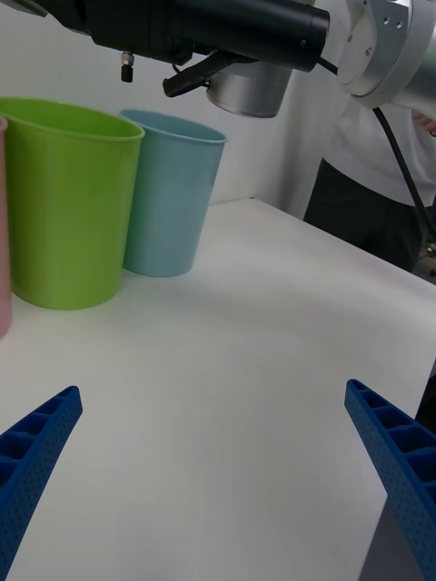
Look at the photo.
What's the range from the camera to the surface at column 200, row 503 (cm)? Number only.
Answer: 28.5
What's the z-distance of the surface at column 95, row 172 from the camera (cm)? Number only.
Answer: 34.8
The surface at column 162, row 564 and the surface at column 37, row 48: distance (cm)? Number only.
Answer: 55.4
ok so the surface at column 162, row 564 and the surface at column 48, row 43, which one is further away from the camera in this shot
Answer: surface at column 48, row 43
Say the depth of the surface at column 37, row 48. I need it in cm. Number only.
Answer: 43.3
